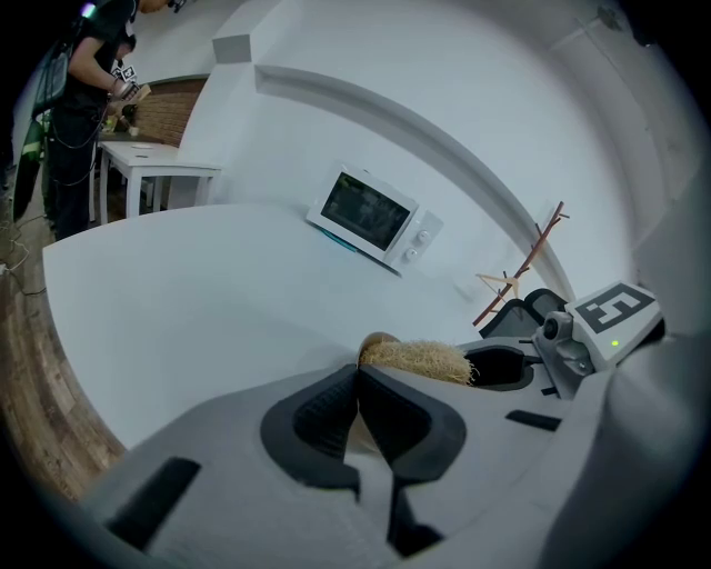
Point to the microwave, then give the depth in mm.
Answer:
(371, 213), 534 mm

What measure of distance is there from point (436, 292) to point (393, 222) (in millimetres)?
407

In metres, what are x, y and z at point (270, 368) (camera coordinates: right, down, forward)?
(-0.080, 0.079, 0.137)

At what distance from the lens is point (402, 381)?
0.267ft

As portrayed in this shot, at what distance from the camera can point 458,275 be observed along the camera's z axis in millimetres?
1044

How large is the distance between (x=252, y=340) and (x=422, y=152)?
1.136 metres

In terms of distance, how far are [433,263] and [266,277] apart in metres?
1.030

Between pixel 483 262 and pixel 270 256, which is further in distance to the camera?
pixel 483 262

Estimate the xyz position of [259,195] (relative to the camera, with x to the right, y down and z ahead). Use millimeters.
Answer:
(-641, -592, 952)

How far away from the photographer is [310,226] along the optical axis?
571mm

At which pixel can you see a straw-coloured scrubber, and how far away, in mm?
(422, 358), 123 mm

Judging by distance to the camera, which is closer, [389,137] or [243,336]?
[243,336]

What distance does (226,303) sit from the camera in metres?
0.163

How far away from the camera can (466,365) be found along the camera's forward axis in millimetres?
100

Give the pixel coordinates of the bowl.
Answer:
(378,338)

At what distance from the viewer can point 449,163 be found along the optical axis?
0.781 metres

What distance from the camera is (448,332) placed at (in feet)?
1.401

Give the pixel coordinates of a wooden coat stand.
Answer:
[521, 271]

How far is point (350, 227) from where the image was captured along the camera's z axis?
560 millimetres

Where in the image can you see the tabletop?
(201,289)

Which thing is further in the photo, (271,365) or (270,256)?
(270,256)

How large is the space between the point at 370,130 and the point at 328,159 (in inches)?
11.80
